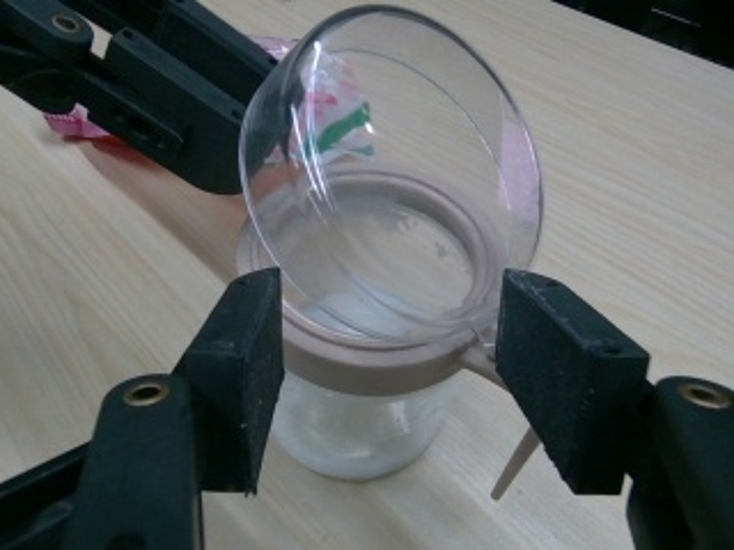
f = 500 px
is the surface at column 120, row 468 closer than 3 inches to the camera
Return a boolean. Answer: true
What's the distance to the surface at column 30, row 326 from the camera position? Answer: roughly 8.8 inches
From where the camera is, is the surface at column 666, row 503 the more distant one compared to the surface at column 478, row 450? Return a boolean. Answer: false
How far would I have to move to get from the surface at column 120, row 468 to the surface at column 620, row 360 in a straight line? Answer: roughly 2.5 inches
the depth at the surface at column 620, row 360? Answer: roughly 2.7 inches
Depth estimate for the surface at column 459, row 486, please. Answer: roughly 7.7 inches
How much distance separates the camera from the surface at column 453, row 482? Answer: roughly 7.7 inches
